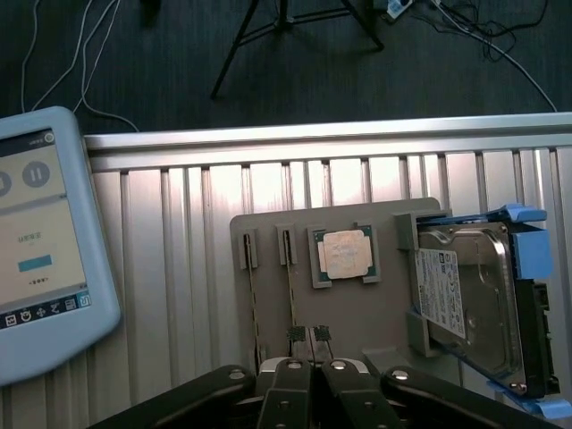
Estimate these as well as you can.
1. How much further from the lens than the point at (508, 226) is the silver CPU located at (345, 255), in centimetres? Digits only.
12.8
2. Give the depth of the labelled hard drive located at (466, 303) relative to the camera. Report lengths in centimetres. Digits only.
23.9
3. How far is the silver CPU located at (345, 255) from the tablet located at (37, 241), in centimetres? Digits only.
27.6
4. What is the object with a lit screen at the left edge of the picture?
A tablet-like touchscreen controller
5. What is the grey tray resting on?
The grey tray is on the ribbed metal tabletop.
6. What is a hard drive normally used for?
Storing computer data
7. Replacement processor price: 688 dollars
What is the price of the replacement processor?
688 dollars
8. What depth does the camera see the tablet located at (37, 241) at, in centimetres? Digits only.
30.9
